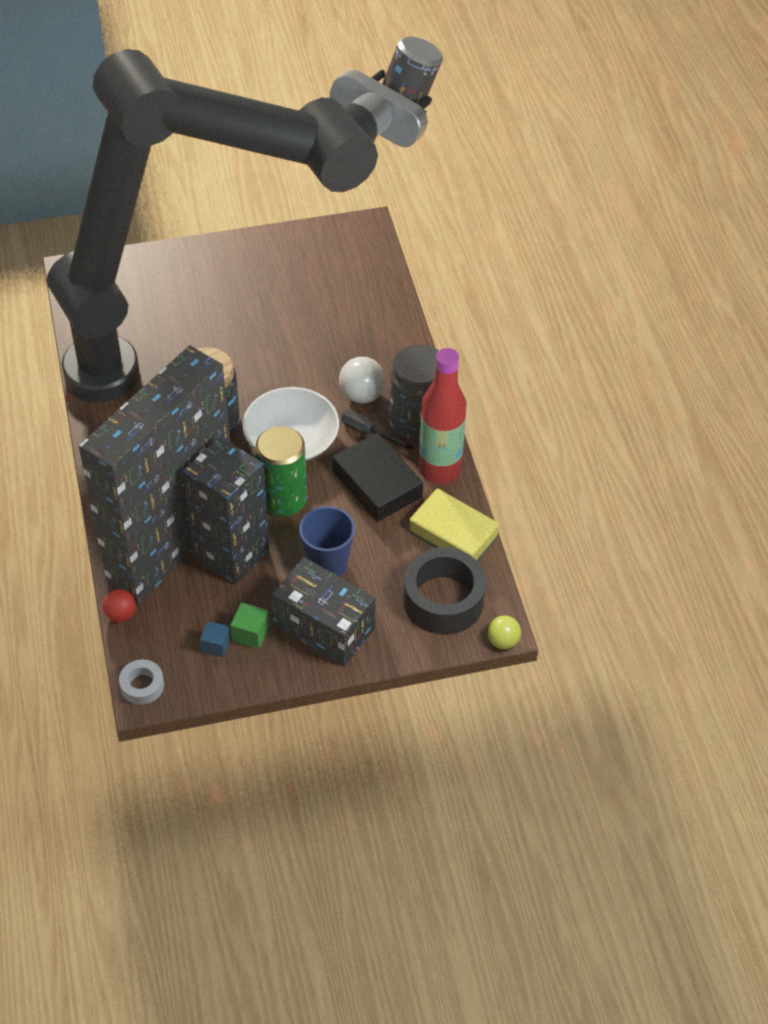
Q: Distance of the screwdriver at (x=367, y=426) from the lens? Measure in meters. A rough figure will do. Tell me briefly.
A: Around 2.3 m.
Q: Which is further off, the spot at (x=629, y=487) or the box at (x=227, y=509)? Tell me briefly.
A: The spot at (x=629, y=487) is further away.
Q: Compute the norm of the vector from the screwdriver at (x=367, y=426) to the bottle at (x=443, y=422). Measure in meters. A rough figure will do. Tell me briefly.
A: Approximately 0.2 m.
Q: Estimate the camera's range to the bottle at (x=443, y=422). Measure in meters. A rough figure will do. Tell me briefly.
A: 2.2 m or so.
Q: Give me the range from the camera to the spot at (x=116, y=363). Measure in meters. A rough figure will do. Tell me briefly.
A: It's 2.4 m away.
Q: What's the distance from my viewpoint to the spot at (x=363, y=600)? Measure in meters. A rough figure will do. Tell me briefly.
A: I'd estimate 2.1 m.
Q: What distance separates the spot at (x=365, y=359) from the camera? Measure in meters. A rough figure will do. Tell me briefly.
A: Approximately 2.4 m.
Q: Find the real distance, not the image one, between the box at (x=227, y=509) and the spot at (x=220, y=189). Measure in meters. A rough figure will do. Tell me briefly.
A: Somewhere around 1.7 m.
